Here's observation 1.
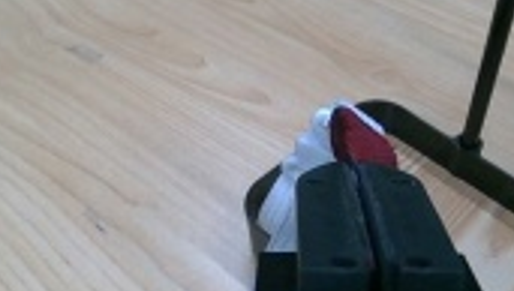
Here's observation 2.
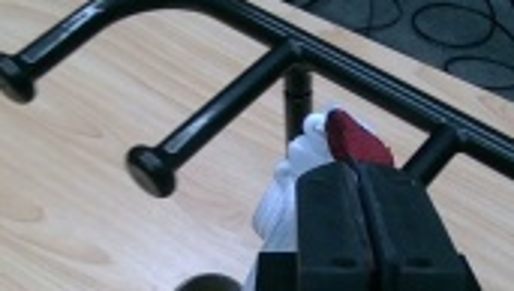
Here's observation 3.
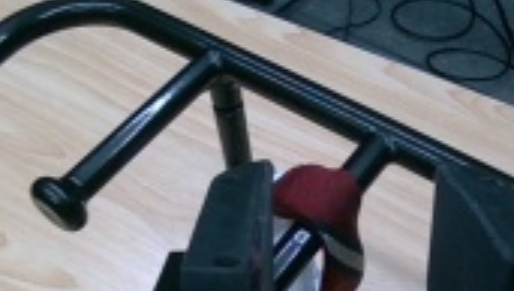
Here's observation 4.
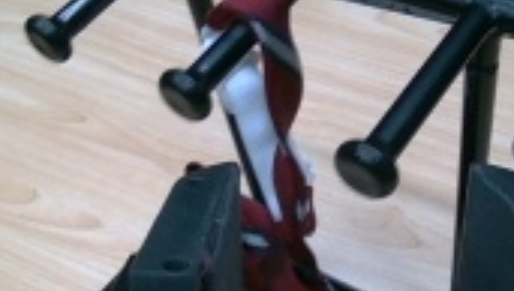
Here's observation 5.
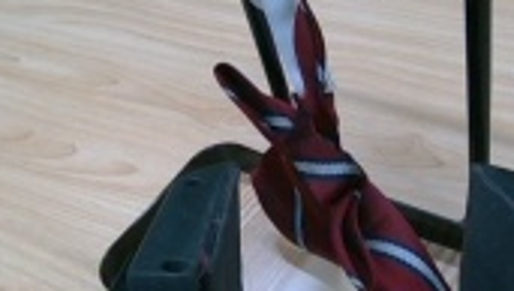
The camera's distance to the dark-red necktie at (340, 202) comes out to 8 inches.
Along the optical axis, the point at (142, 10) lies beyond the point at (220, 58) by 3 inches.
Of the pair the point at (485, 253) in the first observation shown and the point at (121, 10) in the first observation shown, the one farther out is the point at (121, 10) in the first observation shown.
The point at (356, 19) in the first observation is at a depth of 16 inches.
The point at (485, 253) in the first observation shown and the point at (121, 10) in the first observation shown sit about 11 inches from each other.
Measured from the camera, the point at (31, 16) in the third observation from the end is 6 inches away.
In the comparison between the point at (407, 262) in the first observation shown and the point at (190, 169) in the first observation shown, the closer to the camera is the point at (407, 262) in the first observation shown.
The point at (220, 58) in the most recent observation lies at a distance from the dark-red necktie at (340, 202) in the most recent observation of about 10 inches.
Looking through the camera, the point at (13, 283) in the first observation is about 12 inches away.
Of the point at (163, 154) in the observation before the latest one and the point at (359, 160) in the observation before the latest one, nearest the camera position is the point at (359, 160) in the observation before the latest one.
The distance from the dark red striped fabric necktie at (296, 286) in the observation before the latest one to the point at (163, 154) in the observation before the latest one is 9 inches.
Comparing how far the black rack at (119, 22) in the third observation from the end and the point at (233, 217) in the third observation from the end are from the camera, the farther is the black rack at (119, 22) in the third observation from the end.
